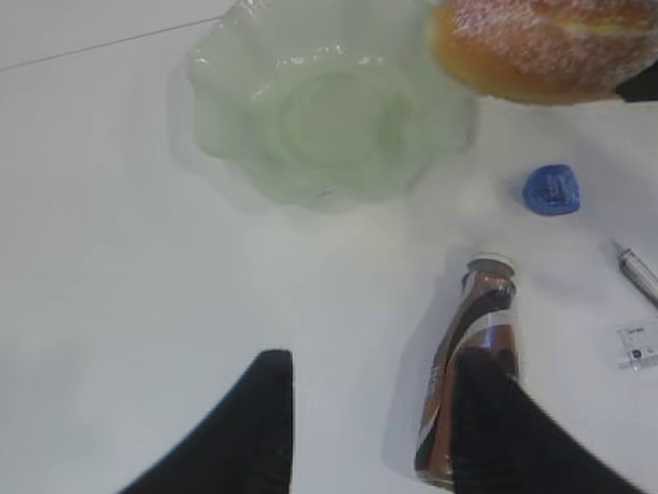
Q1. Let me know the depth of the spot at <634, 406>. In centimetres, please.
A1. Maybe 44.7 centimetres.

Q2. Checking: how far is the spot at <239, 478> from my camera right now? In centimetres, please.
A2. Its depth is about 7.9 centimetres.

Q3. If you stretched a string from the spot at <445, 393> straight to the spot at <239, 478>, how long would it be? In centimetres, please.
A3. That's roughly 34.3 centimetres.

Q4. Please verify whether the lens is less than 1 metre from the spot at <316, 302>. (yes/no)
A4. yes

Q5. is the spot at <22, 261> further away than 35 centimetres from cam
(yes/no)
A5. yes

